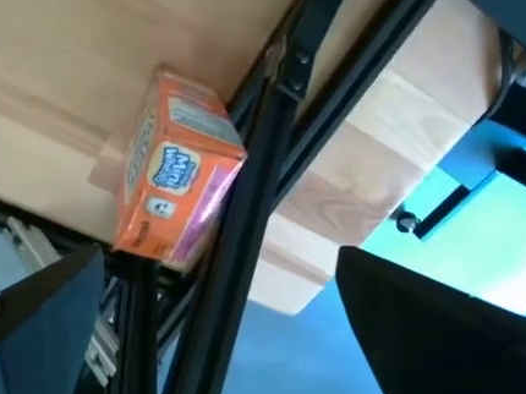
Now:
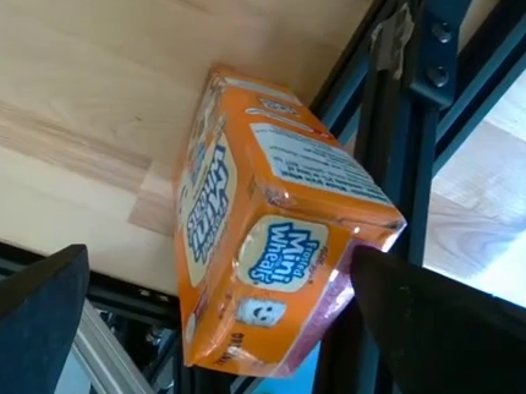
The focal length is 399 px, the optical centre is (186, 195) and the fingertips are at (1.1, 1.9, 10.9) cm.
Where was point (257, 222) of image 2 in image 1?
[158, 146]
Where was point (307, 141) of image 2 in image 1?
[202, 111]
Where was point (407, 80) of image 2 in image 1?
[277, 83]
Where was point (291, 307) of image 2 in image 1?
[179, 207]
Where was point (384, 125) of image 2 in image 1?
[261, 111]
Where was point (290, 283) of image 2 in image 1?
[178, 189]
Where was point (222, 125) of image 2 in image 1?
[156, 102]
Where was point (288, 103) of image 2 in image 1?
[204, 93]
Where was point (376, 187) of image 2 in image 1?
[238, 140]
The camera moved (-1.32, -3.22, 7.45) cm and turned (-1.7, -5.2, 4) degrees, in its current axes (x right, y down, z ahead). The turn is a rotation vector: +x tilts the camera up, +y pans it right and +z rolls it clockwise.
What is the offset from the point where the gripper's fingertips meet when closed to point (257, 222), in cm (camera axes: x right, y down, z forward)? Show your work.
In image 1: (158, 146)
Lens distortion: small
Without the rotation = (158, 146) rotated by (1.7, 5.2, -4) degrees = (190, 135)
Parallax in y = 135 − 222 = -87 px
Pixels from centre = 135 − 195 = -60 px
Depth = (focal length × move down − pixels from centre × move ahead) ÷ parallax = (399 × (-3.22) − (-60) × 7.45) ÷ (-87) = (-1284.78 − (-447)) ÷ (-87) = -837.78 ÷ (-87) = 9.6 cm
Right of the camera = (x − centre x) × depth ÷ focal length = (257 − 186) × 9.6 ÷ 399 = 1.7 cm
Down from the camera = (y − centre y) × depth ÷ focal length = (222 − 195) × 9.6 ÷ 399 = 0.6 cm
From the fingertips = (right, down, depth) − fingertips = (1.7, 0.6, 9.6) − (1.1, 1.9, 10.9) = (0.6, -1.3, -1.3) cm
Between the fingers? maybe
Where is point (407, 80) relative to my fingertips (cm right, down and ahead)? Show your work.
In image 1: (277, 83)
Lens distortion: small
Without the rotation = (277, 83) rotated by (1.7, 5.2, -4) degrees = (308, 60)
Parallax in x = 308 − 407 = -99 px
Pixels from centre = 308 − 186 = 122 px
Depth = (focal length × move right − pixels from centre × move ahead) ÷ parallax = (399 × (-1.32) − 122 × 7.45) ÷ (-99) = (-526.68 − 908.9) ÷ (-99) = -1435.58 ÷ (-99) = 14.5 cm
Right of the camera = (x − centre x) × depth ÷ focal length = (407 − 186) × 14.5 ÷ 399 = 8.0 cm
Down from the camera = (y − centre y) × depth ÷ focal length = (80 − 195) × 14.5 ÷ 399 = -4.2 cm
From the fingertips = (right, down, depth) − fingertips = (8.0, -4.2, 14.5) − (1.1, 1.9, 10.9) = (6.9, -6.1, 3.6) cm
Between the fingers? no
